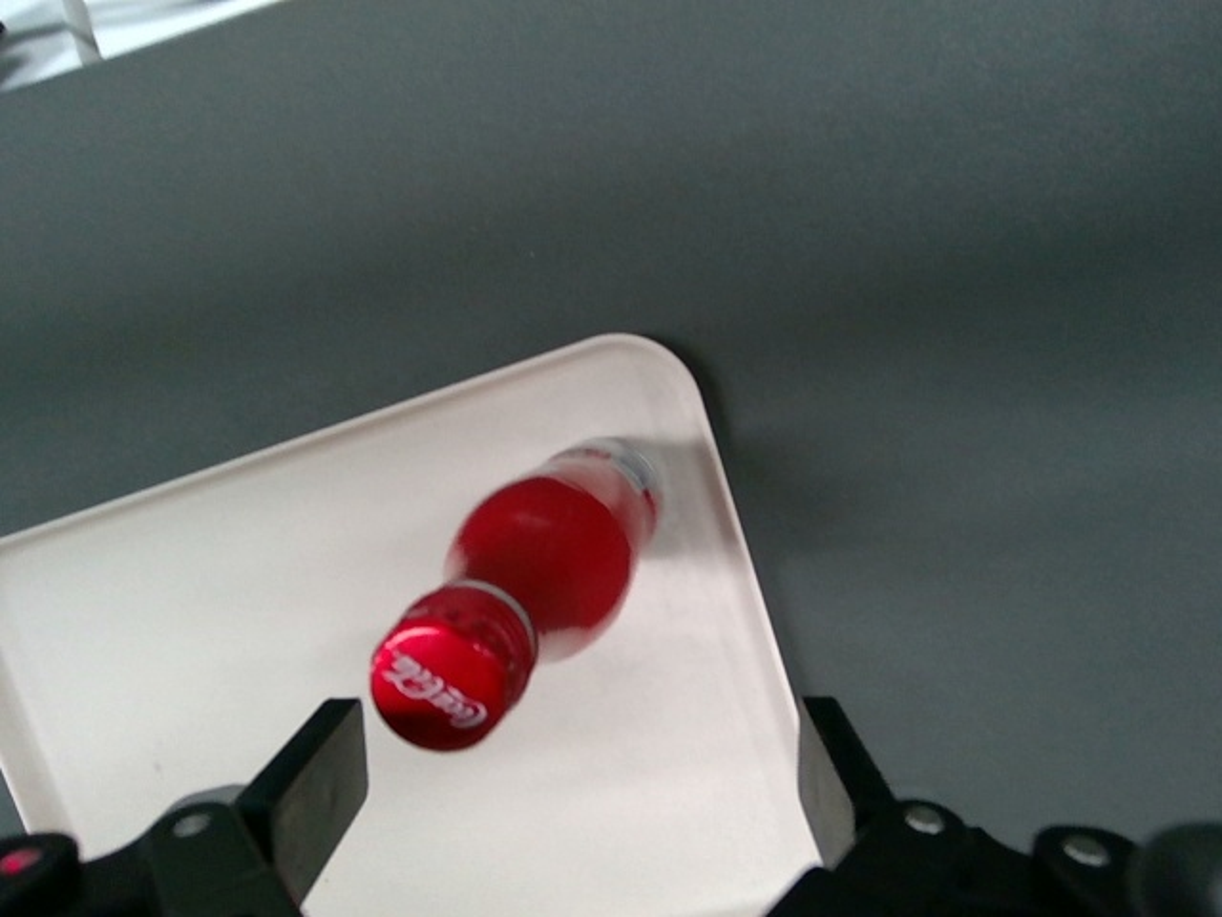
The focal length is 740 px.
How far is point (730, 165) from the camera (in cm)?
28.7
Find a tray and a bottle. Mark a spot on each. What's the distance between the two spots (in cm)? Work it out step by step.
Tray: at (184, 619), depth ≈ 33.9 cm
Bottle: at (541, 562), depth ≈ 18.3 cm
Difference in the image plane ≈ 18.9 cm
Depth difference = 33.9 - 18.3 = 15.6 cm
Straight-line distance = sqrt(difference in the image plane^2 + depth difference^2) = sqrt(18.9^2 + 15.6^2) = 24.5 cm
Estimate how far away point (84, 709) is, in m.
0.351
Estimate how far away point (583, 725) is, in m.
0.324
